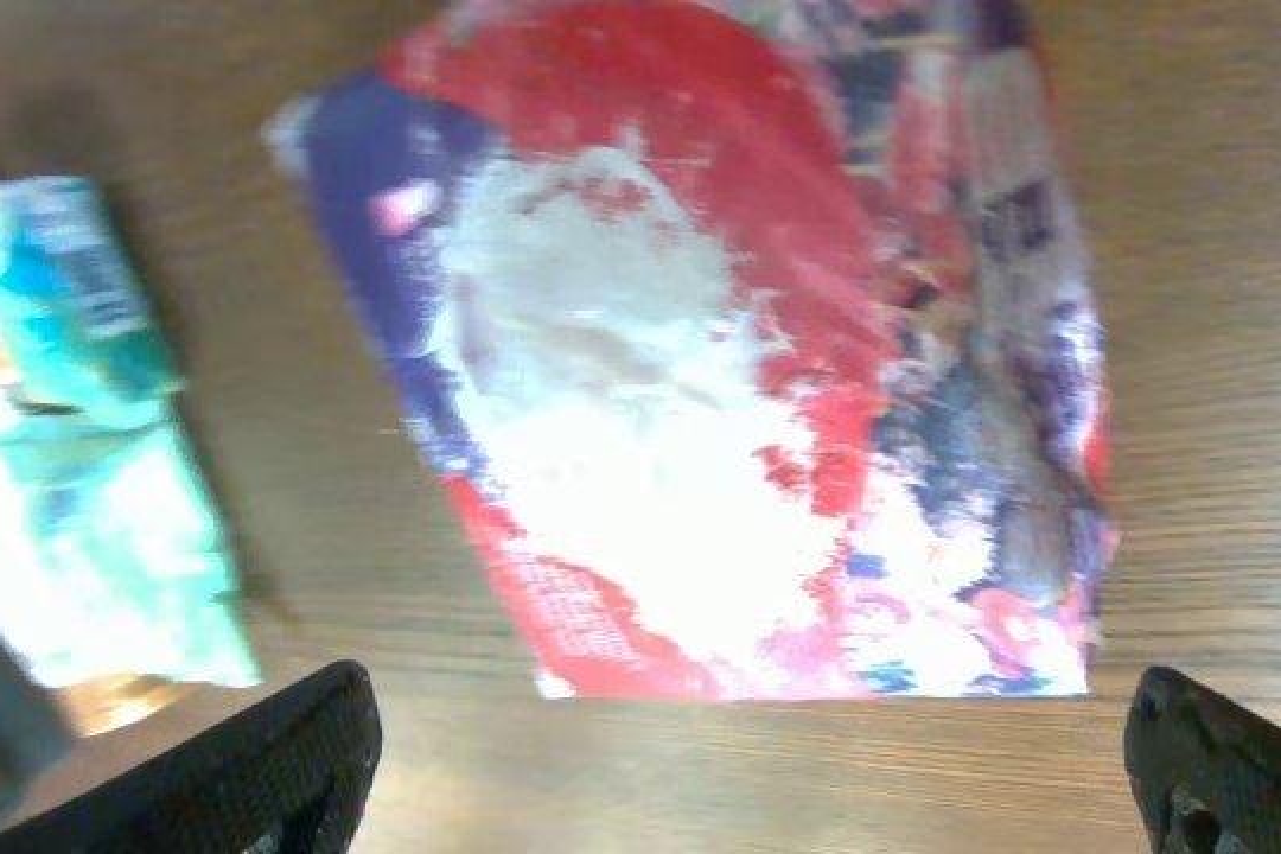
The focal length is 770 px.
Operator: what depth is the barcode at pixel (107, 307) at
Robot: Around 251 mm.
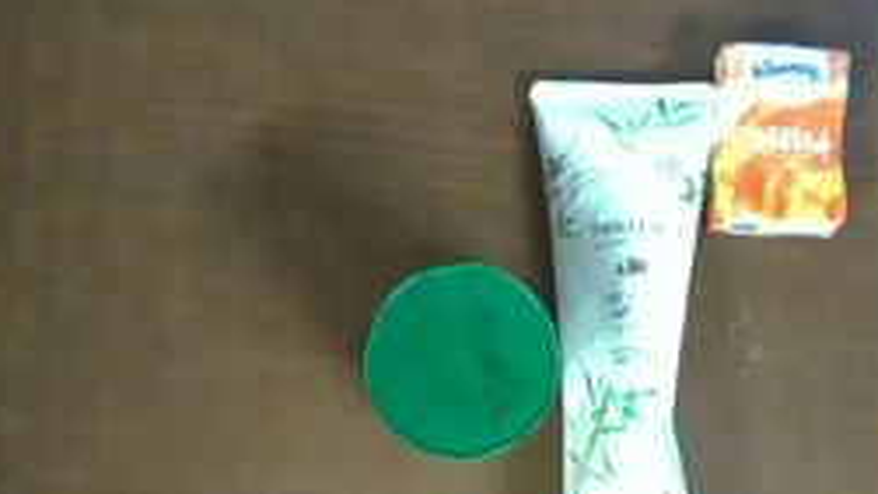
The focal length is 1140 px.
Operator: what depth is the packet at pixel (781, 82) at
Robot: Around 459 mm.
